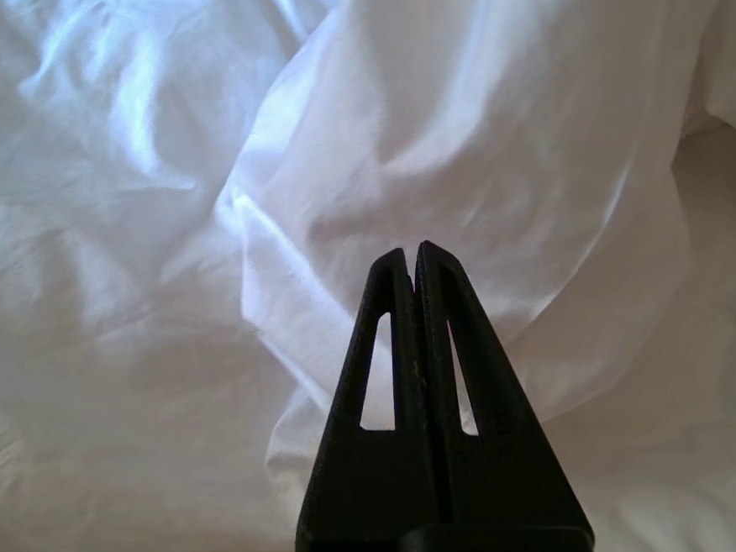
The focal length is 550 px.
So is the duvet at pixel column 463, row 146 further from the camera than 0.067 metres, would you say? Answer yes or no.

yes

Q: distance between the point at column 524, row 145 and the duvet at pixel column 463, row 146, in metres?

About 0.02 metres.

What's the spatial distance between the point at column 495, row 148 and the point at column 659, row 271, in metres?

Estimated: 0.08 metres.

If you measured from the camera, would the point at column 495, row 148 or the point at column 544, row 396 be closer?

The point at column 495, row 148.

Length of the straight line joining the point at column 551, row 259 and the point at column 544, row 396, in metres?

Just about 0.05 metres.

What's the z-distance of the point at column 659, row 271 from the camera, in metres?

The depth is 0.19 metres.

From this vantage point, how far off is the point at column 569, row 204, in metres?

Estimated at 0.16 metres.

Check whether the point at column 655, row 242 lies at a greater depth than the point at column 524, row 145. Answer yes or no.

yes

